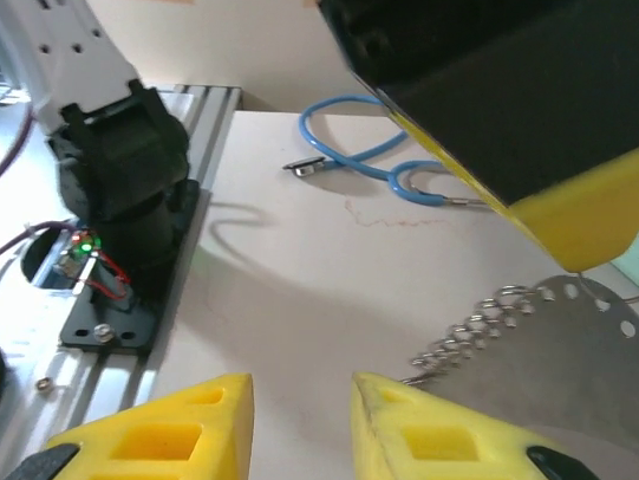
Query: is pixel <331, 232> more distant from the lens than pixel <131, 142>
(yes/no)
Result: Yes
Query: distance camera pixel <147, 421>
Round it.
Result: 3 inches
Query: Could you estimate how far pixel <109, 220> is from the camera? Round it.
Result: 13 inches
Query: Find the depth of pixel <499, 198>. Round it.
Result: 4 inches
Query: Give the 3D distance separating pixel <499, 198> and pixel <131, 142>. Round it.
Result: 10 inches
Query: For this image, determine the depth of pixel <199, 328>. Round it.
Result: 14 inches
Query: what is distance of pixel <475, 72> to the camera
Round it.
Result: 4 inches
